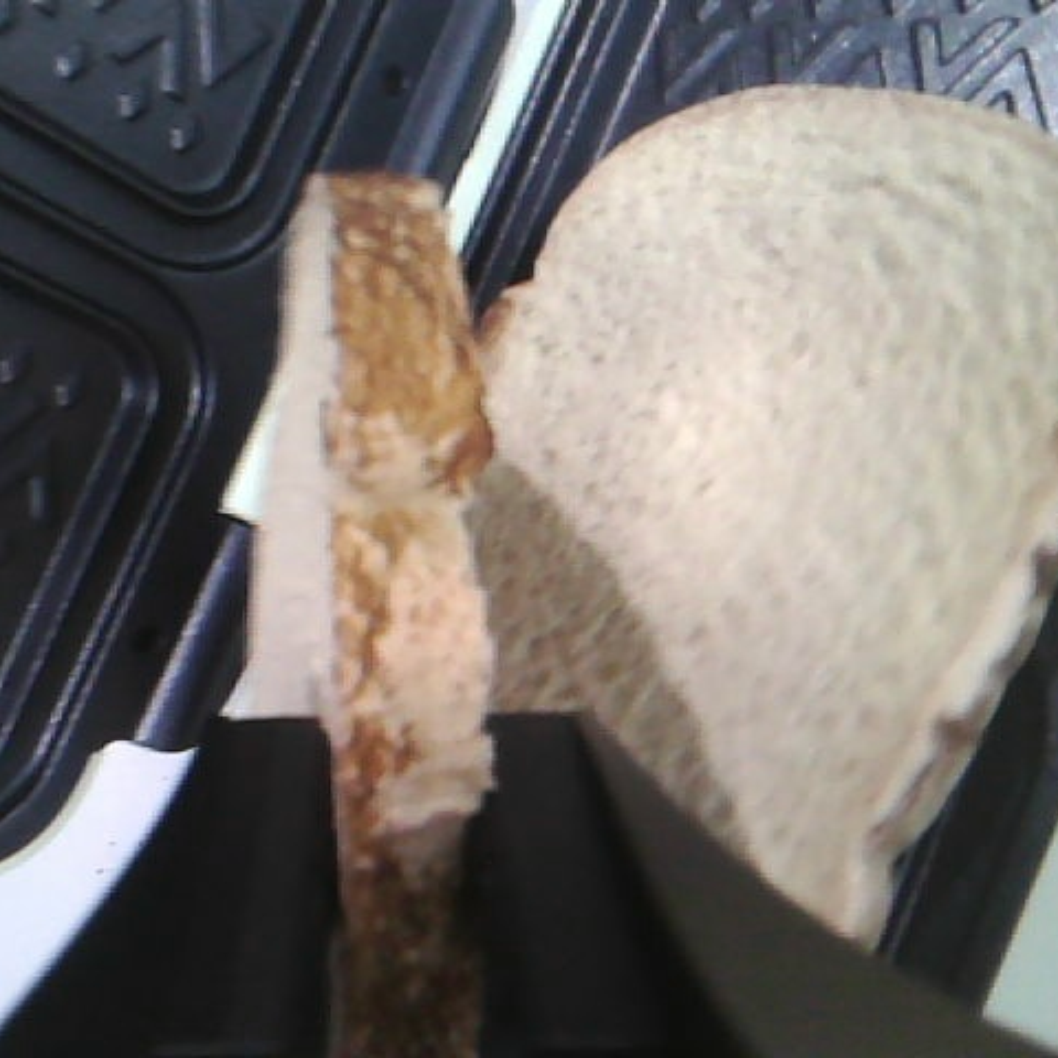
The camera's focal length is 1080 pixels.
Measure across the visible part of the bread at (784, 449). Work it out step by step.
Real size ≈ 9.4 cm
Endpoints: (503, 301), (1047, 588)
Size in the image = √((1047 - 503)² + (588 - 301)²) = 615 px
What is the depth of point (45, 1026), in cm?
7.6
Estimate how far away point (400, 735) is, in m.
0.10
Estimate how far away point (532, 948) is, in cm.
8.5
